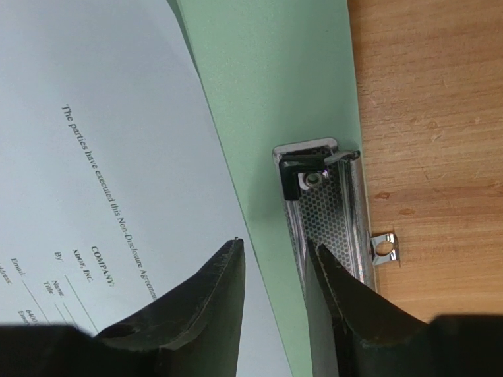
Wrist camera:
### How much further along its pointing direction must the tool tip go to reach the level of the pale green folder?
It's 4.3 cm.

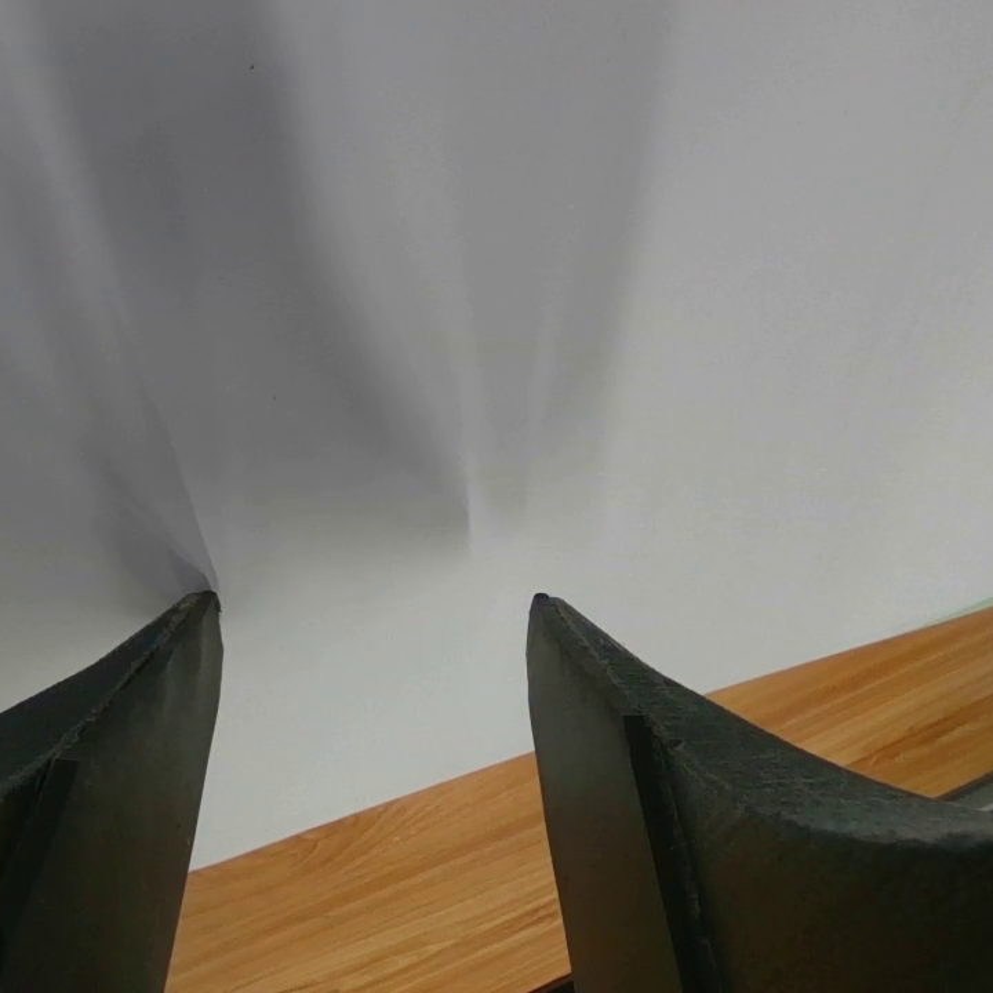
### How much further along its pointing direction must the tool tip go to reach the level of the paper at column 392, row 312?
It's 2.1 cm.

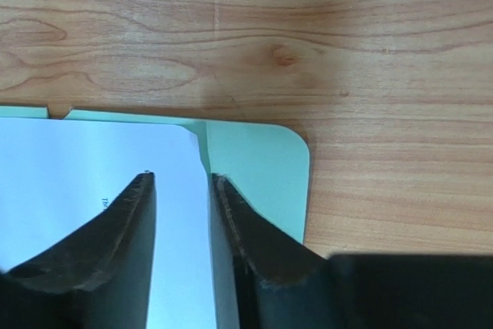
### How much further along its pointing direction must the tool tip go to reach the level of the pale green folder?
It's 2.2 cm.

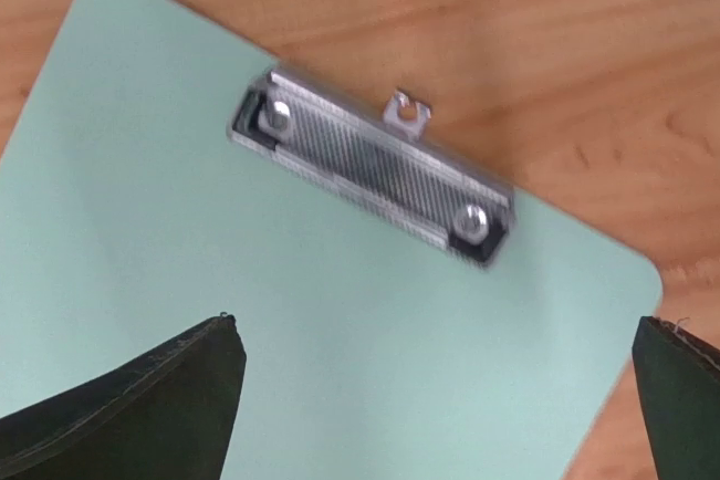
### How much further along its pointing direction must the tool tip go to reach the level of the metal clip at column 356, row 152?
It's 9.7 cm.

